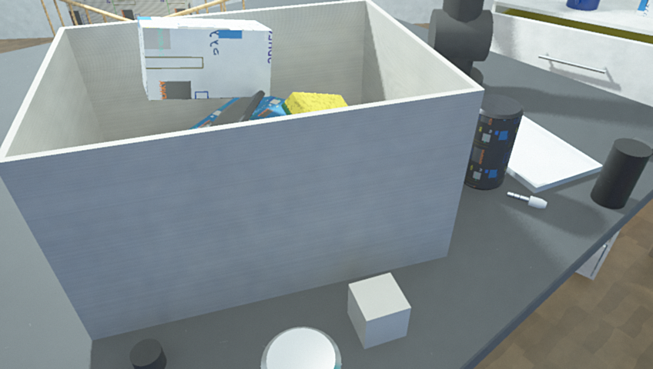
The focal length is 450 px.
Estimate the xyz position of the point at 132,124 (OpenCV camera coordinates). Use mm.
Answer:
(-276, -85, 646)

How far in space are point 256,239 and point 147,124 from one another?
1.030ft

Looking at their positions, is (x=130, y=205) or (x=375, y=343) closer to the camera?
(x=130, y=205)

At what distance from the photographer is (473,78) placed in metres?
0.864

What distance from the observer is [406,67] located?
54.8 cm

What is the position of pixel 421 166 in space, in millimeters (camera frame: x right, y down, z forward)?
(94, -18, 449)

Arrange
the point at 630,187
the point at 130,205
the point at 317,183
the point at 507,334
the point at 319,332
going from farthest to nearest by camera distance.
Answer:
the point at 630,187 > the point at 507,334 > the point at 317,183 > the point at 130,205 > the point at 319,332

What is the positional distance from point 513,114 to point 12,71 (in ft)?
3.323

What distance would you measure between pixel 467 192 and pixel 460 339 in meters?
0.245

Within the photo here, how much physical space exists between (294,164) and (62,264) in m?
0.220

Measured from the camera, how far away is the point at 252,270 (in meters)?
0.468

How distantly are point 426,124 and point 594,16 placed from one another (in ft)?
3.686

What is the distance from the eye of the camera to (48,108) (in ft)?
1.451

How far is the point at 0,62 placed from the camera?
40.26 inches

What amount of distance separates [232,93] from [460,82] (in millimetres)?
253

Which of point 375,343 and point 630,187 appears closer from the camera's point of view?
point 375,343

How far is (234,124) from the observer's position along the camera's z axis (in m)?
0.367

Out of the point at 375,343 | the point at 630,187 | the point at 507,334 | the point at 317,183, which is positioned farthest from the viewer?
the point at 630,187

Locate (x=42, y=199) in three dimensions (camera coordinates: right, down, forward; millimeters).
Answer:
(-221, 12, 354)

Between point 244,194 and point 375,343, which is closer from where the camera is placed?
point 244,194

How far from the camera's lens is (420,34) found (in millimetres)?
1151

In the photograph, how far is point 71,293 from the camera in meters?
0.417

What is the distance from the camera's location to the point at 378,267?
20.67 inches
